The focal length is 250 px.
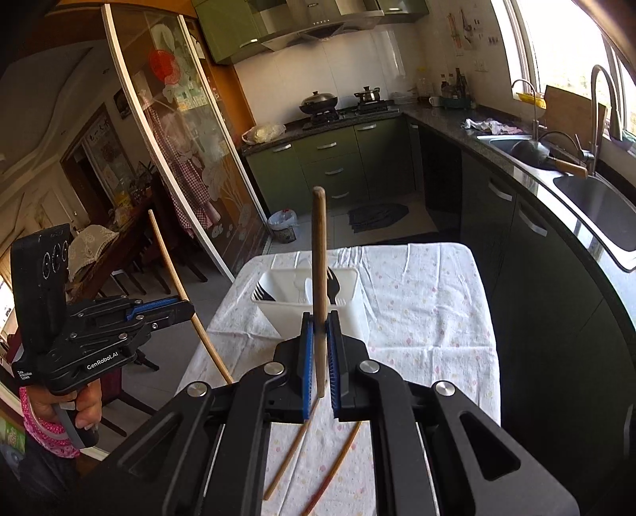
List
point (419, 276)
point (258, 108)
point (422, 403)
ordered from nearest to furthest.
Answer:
point (422, 403)
point (419, 276)
point (258, 108)

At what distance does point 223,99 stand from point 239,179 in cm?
70.5

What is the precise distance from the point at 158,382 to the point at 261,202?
1.638 metres

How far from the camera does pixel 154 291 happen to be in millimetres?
2098

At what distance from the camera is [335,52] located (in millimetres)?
1532

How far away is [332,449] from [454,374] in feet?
0.690

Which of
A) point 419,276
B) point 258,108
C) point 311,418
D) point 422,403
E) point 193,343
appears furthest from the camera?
point 258,108

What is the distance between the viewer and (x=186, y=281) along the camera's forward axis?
2023 millimetres

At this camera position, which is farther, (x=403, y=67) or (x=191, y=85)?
(x=403, y=67)

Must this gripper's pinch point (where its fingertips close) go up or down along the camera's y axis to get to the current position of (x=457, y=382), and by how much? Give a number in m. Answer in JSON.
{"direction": "down", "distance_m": 0.142}

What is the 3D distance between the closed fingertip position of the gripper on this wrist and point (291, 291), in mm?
228

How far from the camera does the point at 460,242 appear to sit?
42.92 inches

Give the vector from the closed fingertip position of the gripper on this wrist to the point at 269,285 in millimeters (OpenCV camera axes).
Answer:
(-69, -2, 225)

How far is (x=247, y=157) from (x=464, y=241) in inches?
63.32

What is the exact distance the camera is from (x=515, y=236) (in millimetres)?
553

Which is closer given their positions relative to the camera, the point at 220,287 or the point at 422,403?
the point at 422,403

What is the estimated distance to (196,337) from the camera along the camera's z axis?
1.485 meters

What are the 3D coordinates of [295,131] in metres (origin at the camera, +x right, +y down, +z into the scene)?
(-0.157, -1.012, 1.698)

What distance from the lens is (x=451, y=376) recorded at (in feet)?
0.974

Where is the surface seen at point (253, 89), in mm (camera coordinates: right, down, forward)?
(-585, -1596, 1805)

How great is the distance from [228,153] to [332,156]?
77.1 cm

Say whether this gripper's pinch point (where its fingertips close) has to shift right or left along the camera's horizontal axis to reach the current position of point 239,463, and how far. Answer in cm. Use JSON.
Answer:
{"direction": "left", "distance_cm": 1.9}

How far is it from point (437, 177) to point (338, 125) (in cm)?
79.6

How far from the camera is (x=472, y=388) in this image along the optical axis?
270 millimetres

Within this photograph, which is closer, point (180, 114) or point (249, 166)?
point (180, 114)

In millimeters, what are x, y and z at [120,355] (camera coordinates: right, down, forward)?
(-130, 62, 114)

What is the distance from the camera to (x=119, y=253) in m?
1.418
